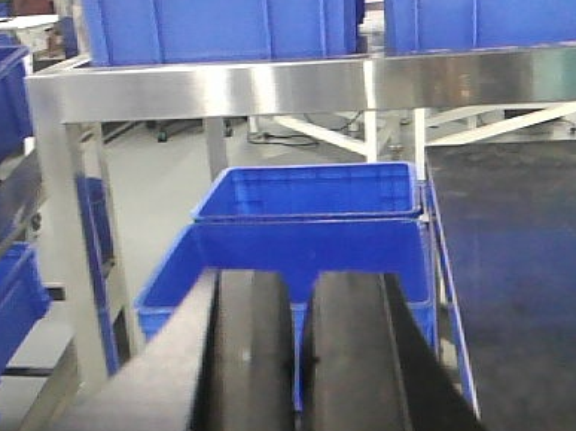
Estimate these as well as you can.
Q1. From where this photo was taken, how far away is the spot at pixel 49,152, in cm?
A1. roughly 84.9 centimetres

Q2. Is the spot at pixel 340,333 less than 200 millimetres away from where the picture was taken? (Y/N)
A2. Y

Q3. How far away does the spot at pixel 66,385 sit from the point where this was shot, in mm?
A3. roughly 1417 millimetres

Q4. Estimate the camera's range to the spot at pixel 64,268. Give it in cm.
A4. roughly 90.2 centimetres

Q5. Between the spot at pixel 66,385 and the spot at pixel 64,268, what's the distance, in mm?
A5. roughly 593 millimetres

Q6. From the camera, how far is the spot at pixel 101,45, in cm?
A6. roughly 85.0 centimetres

